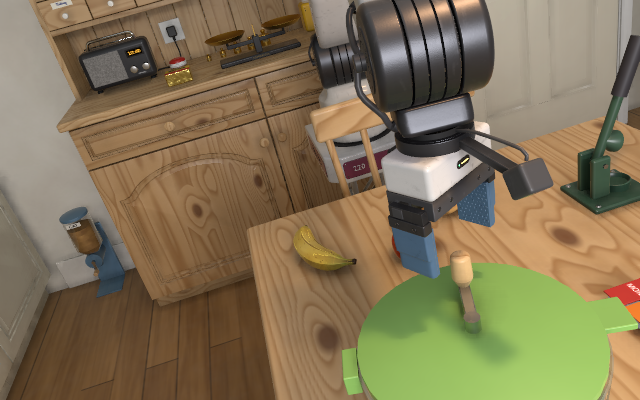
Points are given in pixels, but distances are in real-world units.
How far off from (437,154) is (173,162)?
1622mm

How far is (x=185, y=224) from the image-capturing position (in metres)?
2.052

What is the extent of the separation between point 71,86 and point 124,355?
1034mm

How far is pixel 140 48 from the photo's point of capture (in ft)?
6.549

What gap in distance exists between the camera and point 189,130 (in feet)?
6.239

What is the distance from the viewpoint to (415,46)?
1.295ft

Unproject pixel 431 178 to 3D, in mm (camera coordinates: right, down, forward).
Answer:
(92, -18, 441)

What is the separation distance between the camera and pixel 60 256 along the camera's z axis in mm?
2497

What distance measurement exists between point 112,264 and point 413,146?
2344 mm

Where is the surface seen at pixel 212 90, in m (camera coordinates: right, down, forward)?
(-0.373, -0.380, 1.853)

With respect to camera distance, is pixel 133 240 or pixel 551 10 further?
pixel 551 10

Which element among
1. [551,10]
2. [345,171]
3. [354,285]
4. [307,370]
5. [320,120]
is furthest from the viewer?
[551,10]

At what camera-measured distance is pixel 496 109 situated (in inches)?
99.43

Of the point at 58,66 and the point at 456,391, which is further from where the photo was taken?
the point at 58,66

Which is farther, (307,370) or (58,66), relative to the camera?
(58,66)

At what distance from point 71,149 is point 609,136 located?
2105mm

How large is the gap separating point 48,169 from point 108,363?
88.9 centimetres

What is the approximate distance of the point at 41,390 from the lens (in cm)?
197.6

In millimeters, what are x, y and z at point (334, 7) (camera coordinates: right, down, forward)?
(34, -453, 1257)

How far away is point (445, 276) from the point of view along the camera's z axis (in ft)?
1.979

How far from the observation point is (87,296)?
246.5 centimetres

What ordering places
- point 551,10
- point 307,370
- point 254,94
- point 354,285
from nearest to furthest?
point 307,370
point 354,285
point 254,94
point 551,10

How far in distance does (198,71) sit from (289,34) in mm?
431
